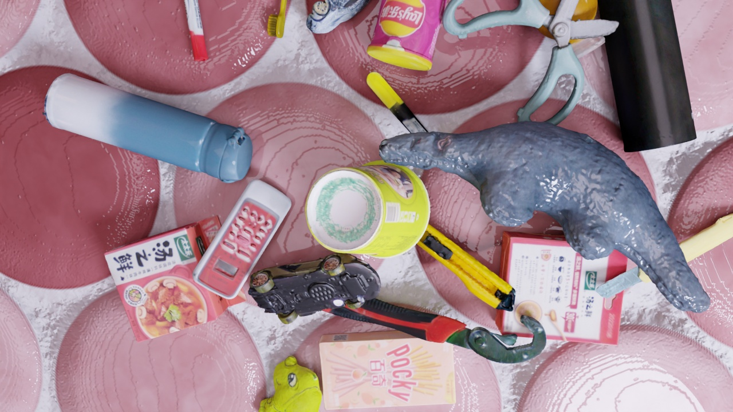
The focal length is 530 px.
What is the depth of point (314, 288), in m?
0.568
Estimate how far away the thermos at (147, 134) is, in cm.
58.7
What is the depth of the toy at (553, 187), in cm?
54.1
